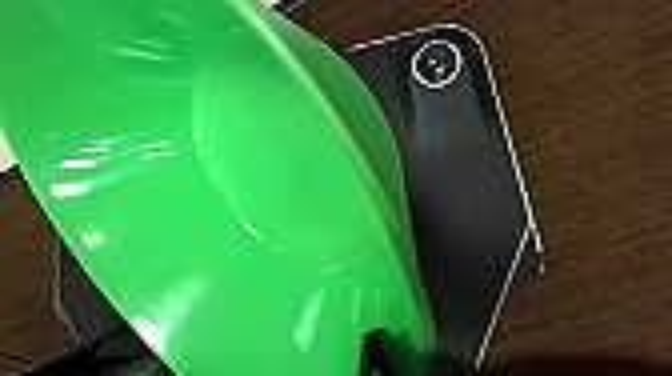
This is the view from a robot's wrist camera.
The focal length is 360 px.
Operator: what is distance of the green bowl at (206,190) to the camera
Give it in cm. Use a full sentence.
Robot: In this image, the depth of the green bowl at (206,190) is roughly 19.6 cm.
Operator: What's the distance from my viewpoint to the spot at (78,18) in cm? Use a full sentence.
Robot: In this image, the depth of the spot at (78,18) is roughly 15.3 cm.
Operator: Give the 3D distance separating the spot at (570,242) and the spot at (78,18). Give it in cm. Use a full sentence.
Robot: The segment joining the spot at (570,242) and the spot at (78,18) has a length of 53.9 cm.
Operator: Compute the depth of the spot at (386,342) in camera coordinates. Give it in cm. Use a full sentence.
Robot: The spot at (386,342) appears at a camera distance of 11.5 cm.
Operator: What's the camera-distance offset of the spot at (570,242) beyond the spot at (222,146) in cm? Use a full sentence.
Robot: The distance from the camera to the spot at (570,242) exceeds that to the spot at (222,146) by 28.3 cm.
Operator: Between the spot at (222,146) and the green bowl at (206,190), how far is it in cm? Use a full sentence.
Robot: The distance of the green bowl at (206,190) from the spot at (222,146) is about 2.8 cm.
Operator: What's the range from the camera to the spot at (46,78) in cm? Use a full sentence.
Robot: The distance from the camera to the spot at (46,78) is 16.4 cm.
